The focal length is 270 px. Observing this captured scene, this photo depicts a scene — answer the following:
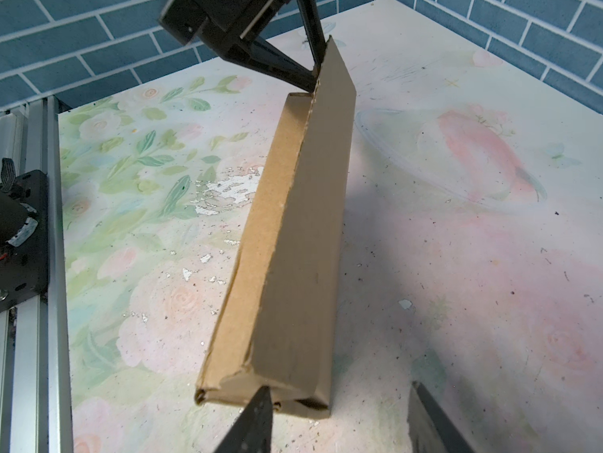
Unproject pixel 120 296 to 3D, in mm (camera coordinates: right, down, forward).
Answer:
(-192, 72, 316)

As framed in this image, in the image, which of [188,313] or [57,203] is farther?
[57,203]

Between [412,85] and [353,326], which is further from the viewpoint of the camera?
[412,85]

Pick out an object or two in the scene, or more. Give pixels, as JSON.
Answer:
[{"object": "box", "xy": [299, 240]}]

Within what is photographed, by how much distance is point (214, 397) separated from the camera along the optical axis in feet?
0.427

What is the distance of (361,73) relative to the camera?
483 mm

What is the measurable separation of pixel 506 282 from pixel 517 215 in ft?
0.281

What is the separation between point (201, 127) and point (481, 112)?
432mm

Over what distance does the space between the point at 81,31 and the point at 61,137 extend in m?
0.179

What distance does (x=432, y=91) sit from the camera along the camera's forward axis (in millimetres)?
427

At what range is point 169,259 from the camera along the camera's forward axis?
1.087 feet

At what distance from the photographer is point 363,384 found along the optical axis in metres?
0.225

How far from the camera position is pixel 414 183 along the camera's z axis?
333 mm

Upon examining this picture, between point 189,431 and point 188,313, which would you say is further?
point 188,313

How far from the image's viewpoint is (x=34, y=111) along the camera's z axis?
552mm

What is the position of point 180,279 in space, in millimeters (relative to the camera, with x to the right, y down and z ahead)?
(-130, 56, 314)

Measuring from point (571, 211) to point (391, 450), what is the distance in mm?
312

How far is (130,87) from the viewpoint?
61.1cm
